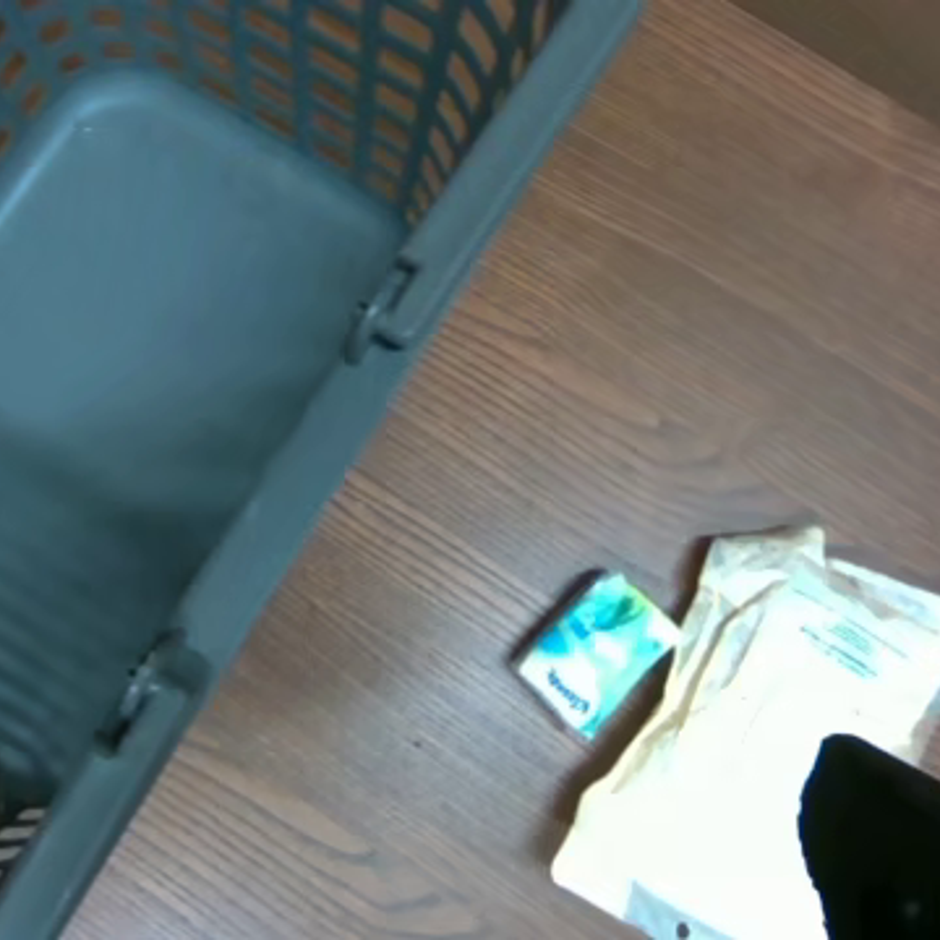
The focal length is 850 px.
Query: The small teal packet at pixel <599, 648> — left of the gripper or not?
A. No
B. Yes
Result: A
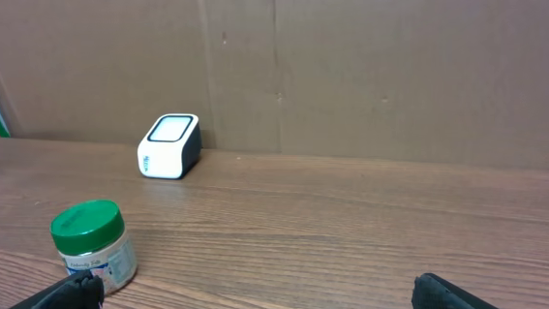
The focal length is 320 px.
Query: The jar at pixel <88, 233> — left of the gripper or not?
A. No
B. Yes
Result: B
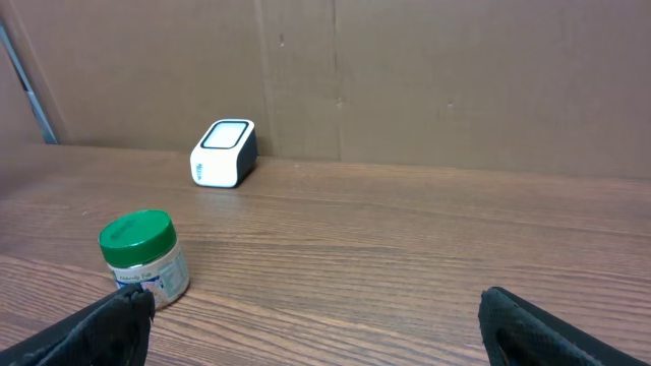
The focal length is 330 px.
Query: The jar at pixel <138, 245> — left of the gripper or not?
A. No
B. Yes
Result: B
